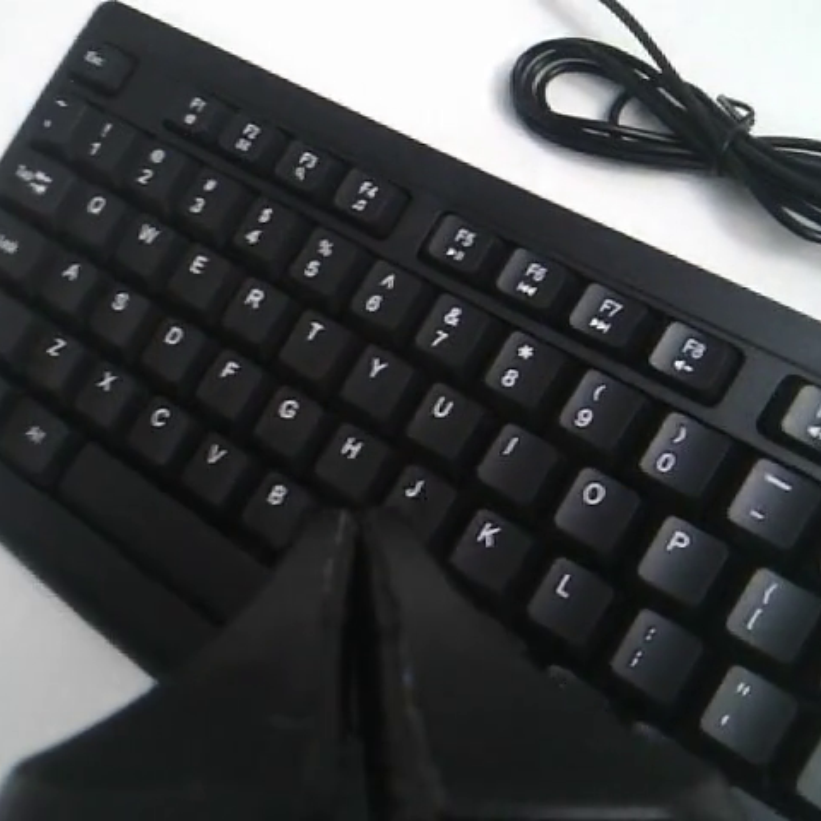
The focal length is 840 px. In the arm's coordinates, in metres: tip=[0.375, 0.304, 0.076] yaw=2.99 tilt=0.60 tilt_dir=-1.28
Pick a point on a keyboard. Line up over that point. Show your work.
Keyboard: at (219, 308)
Going straight down, the gripper lands at: (434, 582)
Gap right in the image ≈ -0.057 m
Gap up in the image ≈ 0.067 m
Image right, in the arm's axes = (cos(yaw), sin(yaw)) = (cos(2.99), sin(2.99)) = (-0.989, 0.151)
Image up, in the arm's axes = (-sin(yaw), cos(yaw)) = (-0.151, -0.989)
Move = gap right × image right + gap up × image up = -0.057 × (-0.989, 0.151) + 0.067 × (-0.151, -0.989) = (0.046, -0.075) m
Goal = tip + move = (0.375, 0.304) + (0.046, -0.075) = (0.421, 0.229) m
Distance to move = √(0.046² + (-0.075)²) = 0.088 m
Lined up to begin with (within 0.02 m)? 0.088 ≥ 0.02, so no
